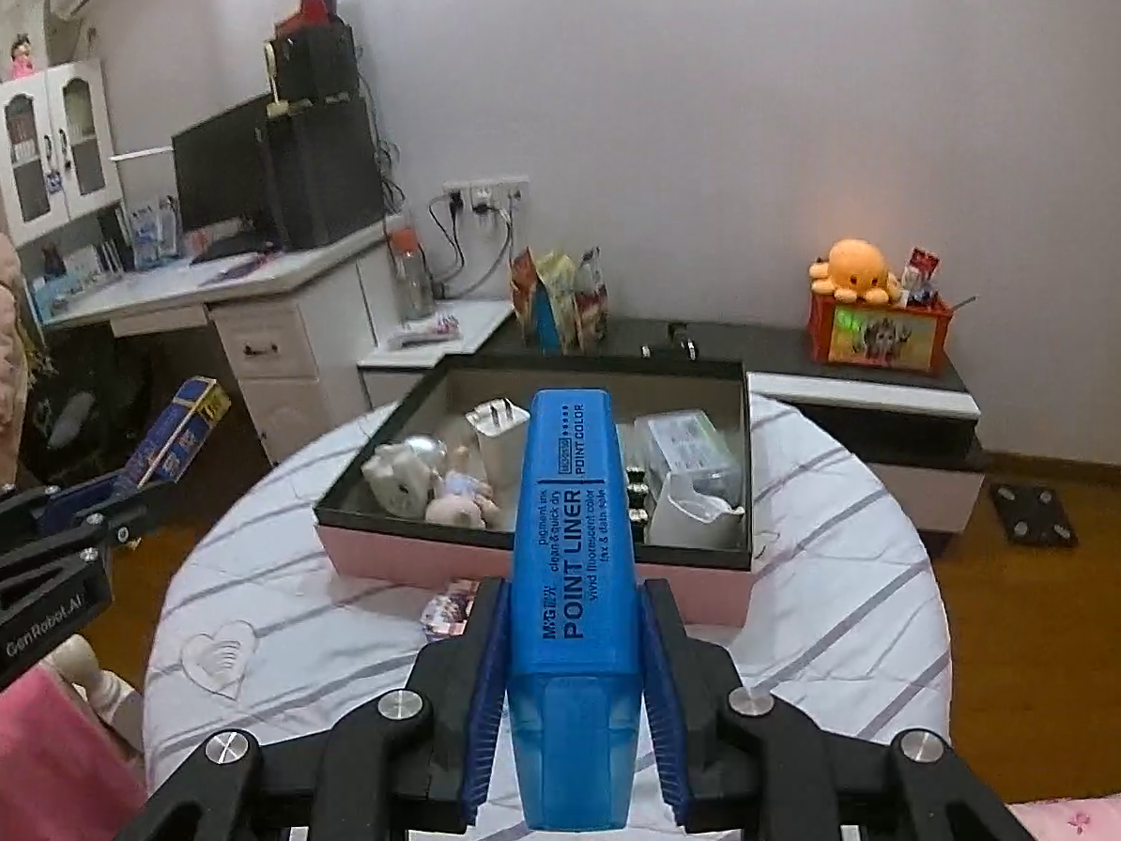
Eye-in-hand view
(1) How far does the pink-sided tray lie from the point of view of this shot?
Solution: 35.3 cm
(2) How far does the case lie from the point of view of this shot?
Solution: 20.0 cm
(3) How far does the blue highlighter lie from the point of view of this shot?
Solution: 10.5 cm
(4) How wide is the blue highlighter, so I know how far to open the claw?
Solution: 2.5 cm
